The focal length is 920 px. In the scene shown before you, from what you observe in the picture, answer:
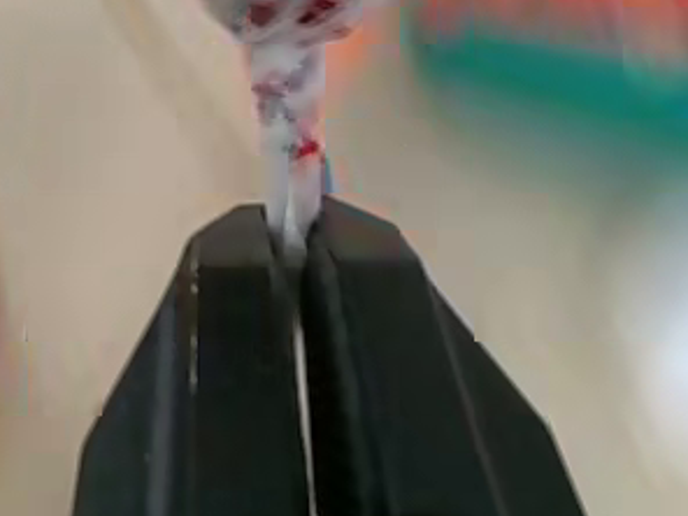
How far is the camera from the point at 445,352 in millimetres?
72

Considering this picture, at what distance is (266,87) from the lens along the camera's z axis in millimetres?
90

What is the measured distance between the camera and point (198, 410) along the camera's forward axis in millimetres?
63

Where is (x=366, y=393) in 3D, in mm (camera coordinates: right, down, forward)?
(1, 9, 66)

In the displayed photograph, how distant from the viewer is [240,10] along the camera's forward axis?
8.5 cm

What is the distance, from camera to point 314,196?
0.293ft

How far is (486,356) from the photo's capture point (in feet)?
0.242

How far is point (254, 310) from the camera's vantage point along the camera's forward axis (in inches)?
2.86

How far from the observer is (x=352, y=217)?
0.091 metres

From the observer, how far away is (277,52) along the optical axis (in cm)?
8.7
